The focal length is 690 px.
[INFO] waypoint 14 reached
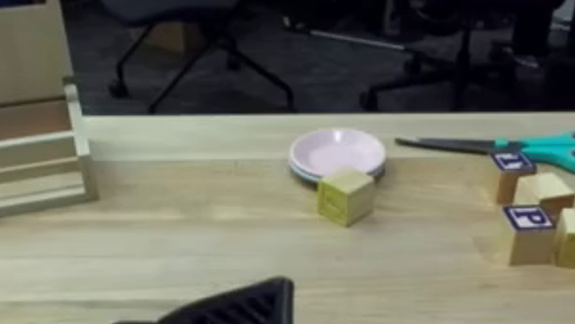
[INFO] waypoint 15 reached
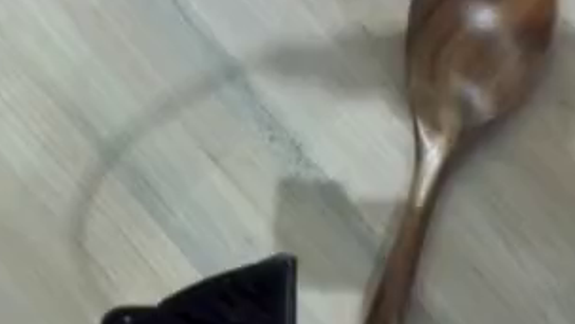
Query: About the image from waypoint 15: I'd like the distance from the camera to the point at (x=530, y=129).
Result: about 13.6 inches
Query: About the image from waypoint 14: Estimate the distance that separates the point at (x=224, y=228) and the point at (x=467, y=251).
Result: about 7.0 inches
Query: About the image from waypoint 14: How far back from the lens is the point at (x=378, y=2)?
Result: about 126.3 inches
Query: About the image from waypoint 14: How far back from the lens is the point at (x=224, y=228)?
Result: about 20.1 inches
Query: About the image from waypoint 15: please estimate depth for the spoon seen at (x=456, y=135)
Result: about 13.6 inches
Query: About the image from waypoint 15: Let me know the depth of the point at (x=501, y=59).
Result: about 13.2 inches
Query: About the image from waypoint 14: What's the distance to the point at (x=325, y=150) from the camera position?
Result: about 23.4 inches
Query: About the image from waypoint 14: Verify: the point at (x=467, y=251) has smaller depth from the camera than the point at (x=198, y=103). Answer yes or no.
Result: yes
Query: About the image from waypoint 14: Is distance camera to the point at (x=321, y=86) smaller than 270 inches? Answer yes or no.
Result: yes
